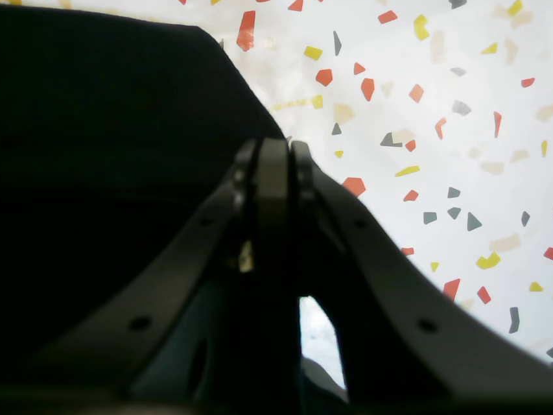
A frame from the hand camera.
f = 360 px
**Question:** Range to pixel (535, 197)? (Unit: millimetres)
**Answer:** Roughly 196 millimetres

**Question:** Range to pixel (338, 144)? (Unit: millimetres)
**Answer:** Roughly 194 millimetres

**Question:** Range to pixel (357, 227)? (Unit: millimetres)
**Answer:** Roughly 84 millimetres

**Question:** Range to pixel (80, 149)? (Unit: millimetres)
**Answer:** Roughly 177 millimetres

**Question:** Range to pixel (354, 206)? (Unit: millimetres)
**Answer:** Roughly 92 millimetres

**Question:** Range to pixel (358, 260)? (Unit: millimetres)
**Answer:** Roughly 73 millimetres

